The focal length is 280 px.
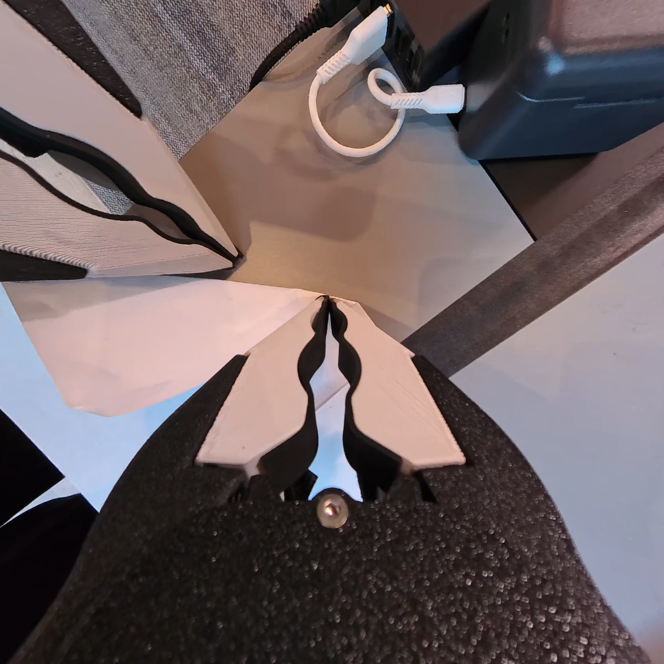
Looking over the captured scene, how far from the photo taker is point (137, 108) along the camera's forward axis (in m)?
0.096

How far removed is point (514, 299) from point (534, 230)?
3.6cm

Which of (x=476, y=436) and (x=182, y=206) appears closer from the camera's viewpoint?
(x=476, y=436)

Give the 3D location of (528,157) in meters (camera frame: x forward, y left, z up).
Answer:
(0.138, -0.097, 0.086)

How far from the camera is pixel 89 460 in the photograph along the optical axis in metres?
0.177

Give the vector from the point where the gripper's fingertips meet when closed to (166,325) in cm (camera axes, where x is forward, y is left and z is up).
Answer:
(0.1, 9.1, -1.1)

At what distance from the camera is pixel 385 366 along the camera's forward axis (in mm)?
93

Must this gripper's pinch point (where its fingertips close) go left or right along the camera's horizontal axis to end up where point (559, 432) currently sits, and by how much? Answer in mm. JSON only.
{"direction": "right", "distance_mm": 127}

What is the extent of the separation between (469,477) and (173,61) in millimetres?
1149

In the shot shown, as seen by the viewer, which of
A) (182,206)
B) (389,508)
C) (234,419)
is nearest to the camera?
(389,508)

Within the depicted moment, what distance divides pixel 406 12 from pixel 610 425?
220 mm

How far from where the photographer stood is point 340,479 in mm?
168

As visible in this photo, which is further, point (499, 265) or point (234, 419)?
point (499, 265)

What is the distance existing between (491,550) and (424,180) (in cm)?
15.0

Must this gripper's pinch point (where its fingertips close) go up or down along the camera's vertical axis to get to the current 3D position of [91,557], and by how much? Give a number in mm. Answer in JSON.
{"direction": "down", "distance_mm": 54}

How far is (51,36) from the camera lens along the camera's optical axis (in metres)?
0.077

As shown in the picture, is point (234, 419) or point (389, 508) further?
point (234, 419)

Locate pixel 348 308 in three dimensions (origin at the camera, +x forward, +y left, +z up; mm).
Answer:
(123, -7, 10)

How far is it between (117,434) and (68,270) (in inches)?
4.97

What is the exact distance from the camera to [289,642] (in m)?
0.038

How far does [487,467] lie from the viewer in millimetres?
63

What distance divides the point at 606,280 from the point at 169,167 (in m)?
0.210

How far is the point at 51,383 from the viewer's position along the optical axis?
171mm

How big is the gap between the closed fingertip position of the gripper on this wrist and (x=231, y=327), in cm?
5.9

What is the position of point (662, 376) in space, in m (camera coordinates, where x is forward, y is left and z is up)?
(0.148, -0.175, -0.024)

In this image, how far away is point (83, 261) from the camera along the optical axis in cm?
9.4

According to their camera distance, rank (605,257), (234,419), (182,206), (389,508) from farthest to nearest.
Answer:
(605,257)
(182,206)
(234,419)
(389,508)
